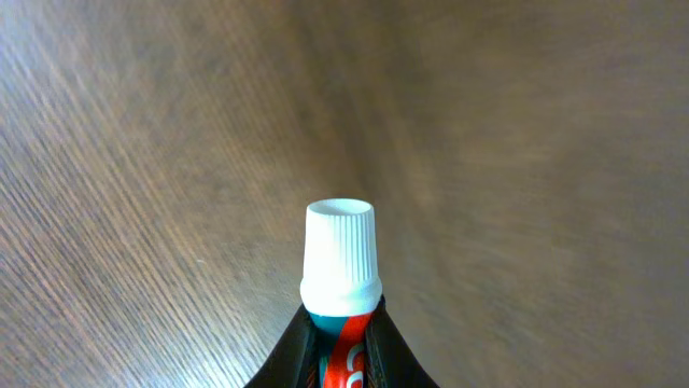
### Need depth of the spot at pixel (178, 269) from the camera. Tell me briefly.
The spot at pixel (178, 269) sits about 11.6 cm away.

### Where along the depth axis is the spot at pixel (480, 287), counting from the camera? Tell me briefly.
Depth: 13.7 cm.

### Distance of the spot at pixel (390, 63) from the lens? Tell me briefly.
Approximately 11.5 cm.

### The spot at pixel (362, 279) and the spot at pixel (200, 83): which of them is farther from the lens? Tell me briefly.
Looks like the spot at pixel (200, 83).

### Where along the depth axis is the spot at pixel (156, 176), counting from the camera? Tell me briefly.
I'd estimate 10.9 cm.

